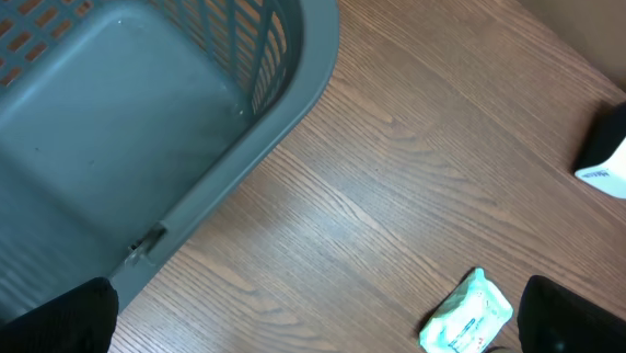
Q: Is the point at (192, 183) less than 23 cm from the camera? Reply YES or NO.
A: NO
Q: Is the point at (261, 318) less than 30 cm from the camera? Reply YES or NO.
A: NO
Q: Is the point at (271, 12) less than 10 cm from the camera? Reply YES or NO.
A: NO
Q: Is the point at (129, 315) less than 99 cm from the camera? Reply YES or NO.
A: YES
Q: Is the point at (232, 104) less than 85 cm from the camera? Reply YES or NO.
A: YES
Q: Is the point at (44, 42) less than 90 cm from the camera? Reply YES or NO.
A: YES
